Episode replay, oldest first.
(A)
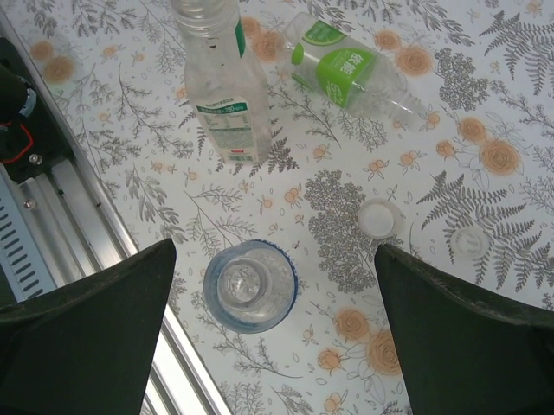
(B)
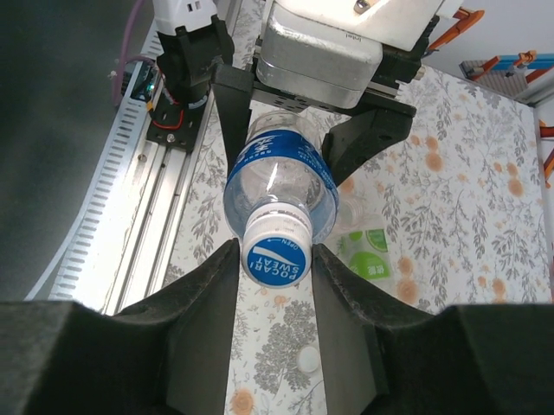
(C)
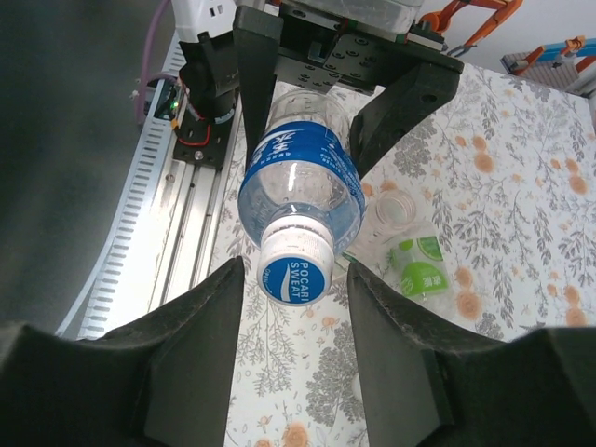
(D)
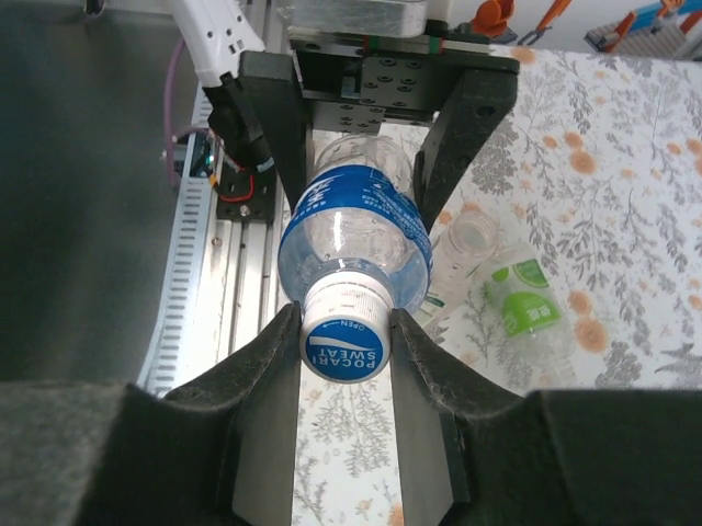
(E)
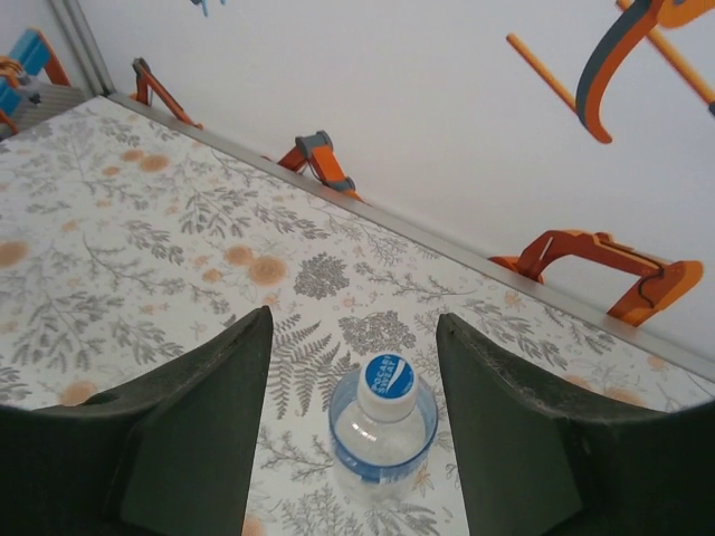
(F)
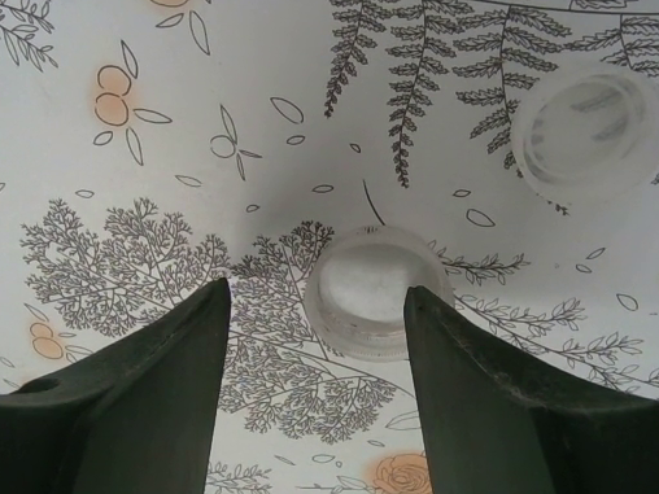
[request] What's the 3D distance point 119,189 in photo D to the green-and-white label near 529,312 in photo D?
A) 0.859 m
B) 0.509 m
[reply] B
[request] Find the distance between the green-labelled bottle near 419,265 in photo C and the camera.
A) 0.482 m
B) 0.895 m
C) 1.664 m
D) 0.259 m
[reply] A
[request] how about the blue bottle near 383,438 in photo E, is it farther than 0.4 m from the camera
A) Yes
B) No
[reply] B
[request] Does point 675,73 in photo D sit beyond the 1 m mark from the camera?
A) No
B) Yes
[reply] A
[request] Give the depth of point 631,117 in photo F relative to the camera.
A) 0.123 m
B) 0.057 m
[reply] A
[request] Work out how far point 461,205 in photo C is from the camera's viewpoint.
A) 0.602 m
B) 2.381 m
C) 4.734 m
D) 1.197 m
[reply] A
